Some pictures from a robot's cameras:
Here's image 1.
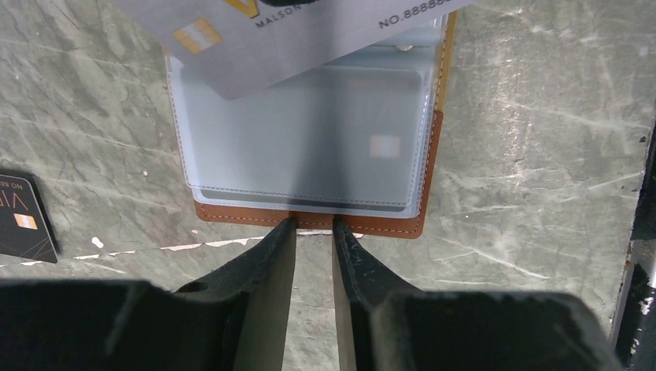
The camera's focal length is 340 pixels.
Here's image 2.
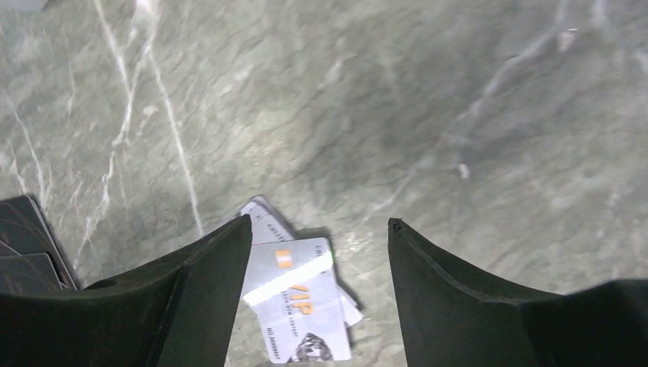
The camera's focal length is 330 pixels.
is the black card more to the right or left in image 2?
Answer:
Left.
